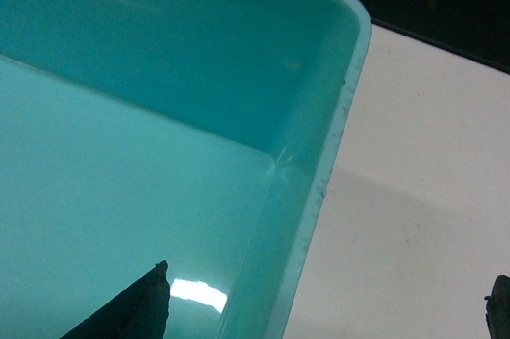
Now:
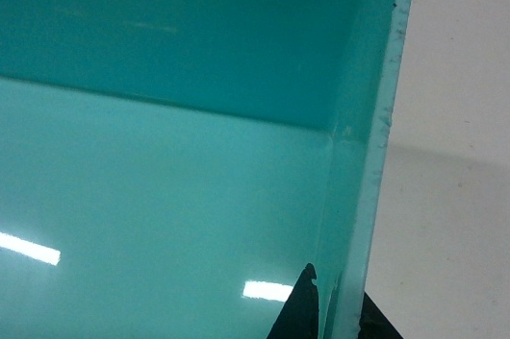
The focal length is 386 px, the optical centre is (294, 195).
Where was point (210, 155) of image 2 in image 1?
[190, 188]
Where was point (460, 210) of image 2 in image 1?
[419, 267]
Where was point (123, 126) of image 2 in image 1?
[104, 147]
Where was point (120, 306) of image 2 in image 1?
hidden
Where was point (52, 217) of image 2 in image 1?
[19, 235]
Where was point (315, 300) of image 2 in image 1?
on the gripper
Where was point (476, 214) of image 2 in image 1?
[433, 272]
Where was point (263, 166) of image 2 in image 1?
[241, 206]
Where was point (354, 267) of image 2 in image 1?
moved
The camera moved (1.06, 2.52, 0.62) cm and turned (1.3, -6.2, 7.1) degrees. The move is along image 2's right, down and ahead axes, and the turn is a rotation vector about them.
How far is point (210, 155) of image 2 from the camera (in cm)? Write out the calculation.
Match in image 1: (190, 188)
Lens distortion: small
Without the rotation = (190, 188) rotated by (-1.3, 6.2, -7.1) degrees = (234, 207)
Parallax in y = 207 - 155 = 52 px
Pixels from centre = 207 - 195 = 12 px
Depth = (focal length * move down - pixels from centre * move ahead) / parallax = (386 * 2.52 - 12 * 0.62) / 52 = (972.72 - 7.44) / 52 = 965.28 / 52 = 18.6 cm
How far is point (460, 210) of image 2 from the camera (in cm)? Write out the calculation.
Match in image 1: (419, 267)
Lens distortion: small
Without the rotation = (419, 267) rotated by (-1.3, 6.2, -7.1) degrees = (477, 260)
Parallax in y = 260 - 210 = 50 px
Pixels from centre = 260 - 195 = 65 px
Depth = (focal length * move down - pixels from centre * move ahead) / parallax = (386 * 2.52 - 65 * 0.62) / 50 = (972.72 - 40.3) / 50 = 932.42 / 50 = 18.6 cm
